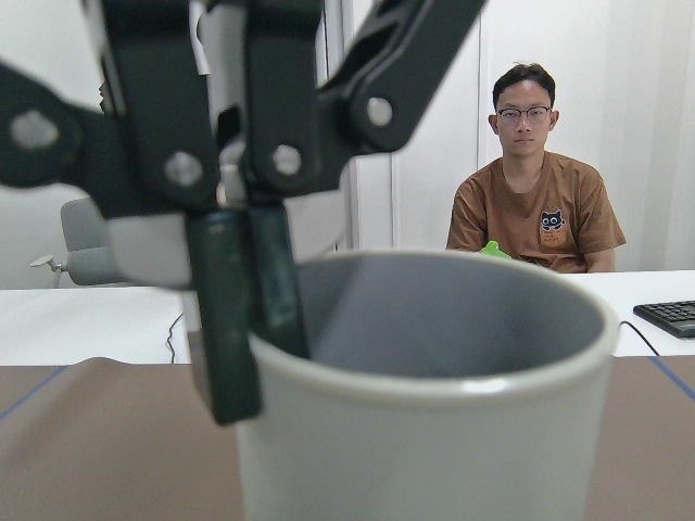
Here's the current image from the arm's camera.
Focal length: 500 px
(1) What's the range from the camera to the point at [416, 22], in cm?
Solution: 10.9
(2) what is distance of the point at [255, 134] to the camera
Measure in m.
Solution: 0.096
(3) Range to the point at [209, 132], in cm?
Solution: 9.0
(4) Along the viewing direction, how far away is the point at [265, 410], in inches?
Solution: 3.8
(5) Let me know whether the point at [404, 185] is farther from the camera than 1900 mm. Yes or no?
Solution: yes
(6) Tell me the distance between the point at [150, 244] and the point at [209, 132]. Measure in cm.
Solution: 2.6
